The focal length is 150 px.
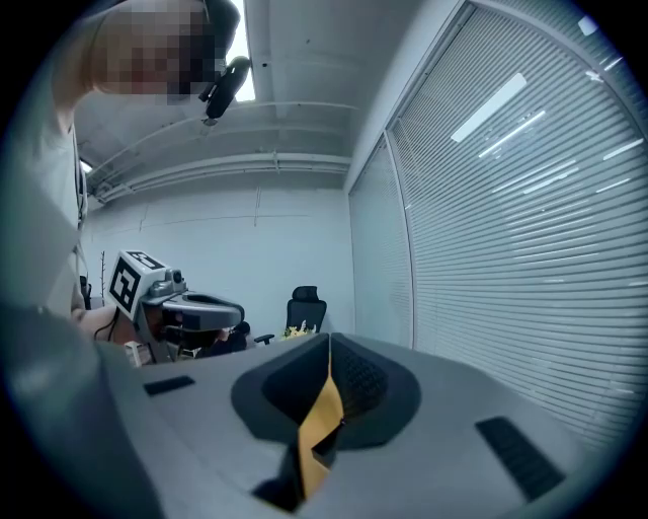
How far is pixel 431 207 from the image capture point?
674 millimetres

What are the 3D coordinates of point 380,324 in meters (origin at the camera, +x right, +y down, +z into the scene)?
(0.483, 0.591, 1.233)

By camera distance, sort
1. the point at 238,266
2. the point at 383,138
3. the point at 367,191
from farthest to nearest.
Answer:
the point at 238,266 > the point at 367,191 > the point at 383,138

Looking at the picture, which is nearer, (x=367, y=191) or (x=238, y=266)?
(x=367, y=191)

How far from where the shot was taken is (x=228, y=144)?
1942 mm

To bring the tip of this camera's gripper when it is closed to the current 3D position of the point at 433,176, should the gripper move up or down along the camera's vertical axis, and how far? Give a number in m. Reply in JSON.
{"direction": "up", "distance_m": 0.465}

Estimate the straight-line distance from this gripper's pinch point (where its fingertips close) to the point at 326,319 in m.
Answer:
2.067

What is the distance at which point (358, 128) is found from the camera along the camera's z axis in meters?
1.463

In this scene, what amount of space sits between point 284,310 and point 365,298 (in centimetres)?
110.1

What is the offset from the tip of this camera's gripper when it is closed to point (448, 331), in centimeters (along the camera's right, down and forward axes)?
(58.0, 29.4, 44.9)

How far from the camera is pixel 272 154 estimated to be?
1.694m

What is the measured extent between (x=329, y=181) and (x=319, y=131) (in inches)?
30.98

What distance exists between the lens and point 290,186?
2222mm

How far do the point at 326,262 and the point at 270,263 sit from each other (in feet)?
2.551

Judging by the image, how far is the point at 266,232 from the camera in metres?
2.100

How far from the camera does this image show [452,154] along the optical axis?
489 mm

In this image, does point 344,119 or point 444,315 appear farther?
point 344,119

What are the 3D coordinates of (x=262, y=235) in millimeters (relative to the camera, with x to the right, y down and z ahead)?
(-896, -314, 2090)

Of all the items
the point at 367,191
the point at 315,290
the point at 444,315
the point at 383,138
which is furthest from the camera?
the point at 315,290

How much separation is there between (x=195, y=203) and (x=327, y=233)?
2278mm

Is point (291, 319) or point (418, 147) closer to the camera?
point (418, 147)

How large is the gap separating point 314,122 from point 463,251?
100.00 inches

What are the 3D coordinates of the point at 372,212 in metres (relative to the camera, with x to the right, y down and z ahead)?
(0.453, -0.436, 1.404)

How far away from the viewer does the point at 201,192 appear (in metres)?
2.061

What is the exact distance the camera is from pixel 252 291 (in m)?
1.983

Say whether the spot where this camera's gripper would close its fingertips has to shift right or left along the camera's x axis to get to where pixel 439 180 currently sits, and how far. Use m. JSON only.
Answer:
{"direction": "right", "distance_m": 0.567}

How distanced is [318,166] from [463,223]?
191.4cm
